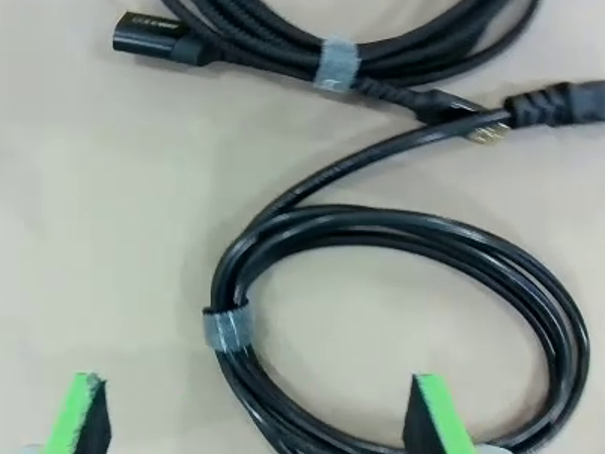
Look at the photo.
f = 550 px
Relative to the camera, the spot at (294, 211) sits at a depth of 18.5 centimeters.
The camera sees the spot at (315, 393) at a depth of 20.4 centimeters.
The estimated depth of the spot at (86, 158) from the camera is 18.4 centimeters.
